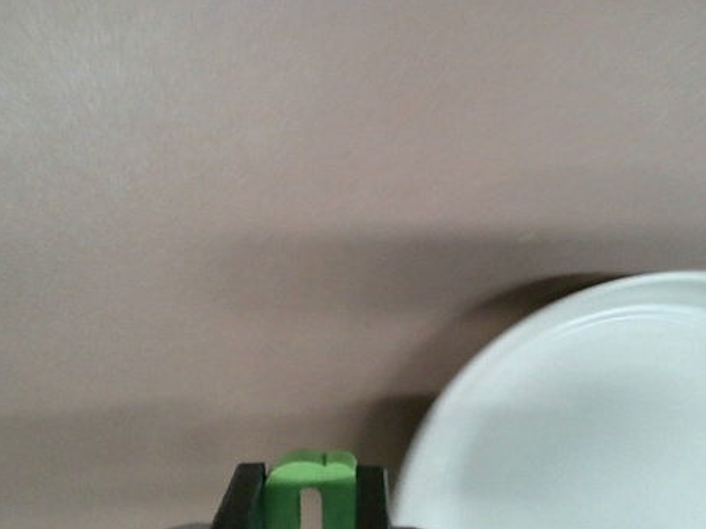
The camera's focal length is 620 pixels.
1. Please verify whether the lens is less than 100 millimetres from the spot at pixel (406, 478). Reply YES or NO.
NO
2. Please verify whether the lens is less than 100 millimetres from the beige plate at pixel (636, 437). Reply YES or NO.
NO
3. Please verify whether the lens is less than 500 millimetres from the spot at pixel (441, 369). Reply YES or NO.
YES
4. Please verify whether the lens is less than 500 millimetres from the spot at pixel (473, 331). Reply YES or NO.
YES
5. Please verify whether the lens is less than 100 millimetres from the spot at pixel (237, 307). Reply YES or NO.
NO
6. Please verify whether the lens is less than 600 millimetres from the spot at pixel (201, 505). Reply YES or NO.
YES
